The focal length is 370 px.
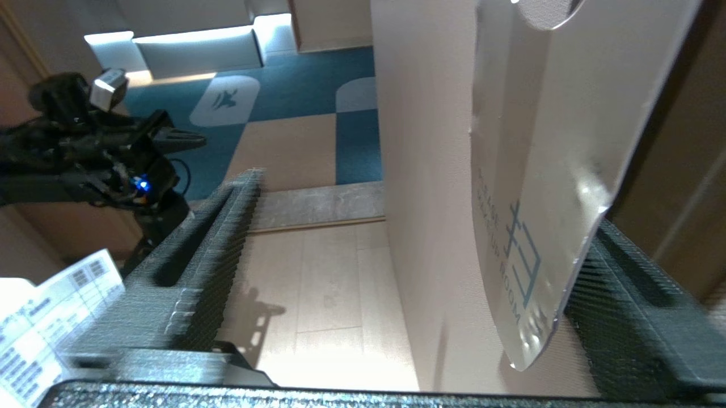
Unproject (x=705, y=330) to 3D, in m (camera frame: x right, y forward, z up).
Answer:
(0.065, 0.069, -0.024)

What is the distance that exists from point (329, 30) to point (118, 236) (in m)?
2.393

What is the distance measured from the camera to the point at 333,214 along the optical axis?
1456 millimetres

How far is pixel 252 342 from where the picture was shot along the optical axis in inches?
43.08

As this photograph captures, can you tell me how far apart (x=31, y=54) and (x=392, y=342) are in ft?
4.001

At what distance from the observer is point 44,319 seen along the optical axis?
339 millimetres

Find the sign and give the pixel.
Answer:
(545,170)

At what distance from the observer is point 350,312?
1.119 metres

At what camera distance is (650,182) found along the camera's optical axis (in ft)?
0.309

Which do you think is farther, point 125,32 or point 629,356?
point 125,32

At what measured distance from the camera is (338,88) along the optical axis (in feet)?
7.947

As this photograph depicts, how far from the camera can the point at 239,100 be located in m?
2.492

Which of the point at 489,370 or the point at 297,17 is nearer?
the point at 489,370

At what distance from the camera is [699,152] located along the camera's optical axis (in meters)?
0.080

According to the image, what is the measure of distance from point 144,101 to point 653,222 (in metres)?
3.255

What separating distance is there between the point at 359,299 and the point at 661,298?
1111mm

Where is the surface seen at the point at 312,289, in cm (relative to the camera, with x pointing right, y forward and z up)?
(-16.9, 120.8, -27.7)

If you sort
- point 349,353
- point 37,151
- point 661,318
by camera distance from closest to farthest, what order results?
point 661,318 → point 37,151 → point 349,353
